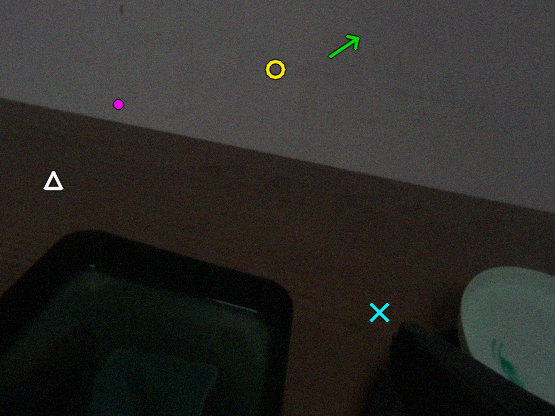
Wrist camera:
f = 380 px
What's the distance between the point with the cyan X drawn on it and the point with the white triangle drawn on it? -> about 37.4cm
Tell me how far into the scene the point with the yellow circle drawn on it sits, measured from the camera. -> about 54.3cm
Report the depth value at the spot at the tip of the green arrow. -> about 52.7cm
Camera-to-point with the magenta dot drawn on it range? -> about 55.9cm
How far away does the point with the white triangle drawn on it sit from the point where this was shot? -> about 40.3cm
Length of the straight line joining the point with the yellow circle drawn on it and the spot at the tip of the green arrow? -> about 11.9cm
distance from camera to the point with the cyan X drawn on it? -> about 36.2cm
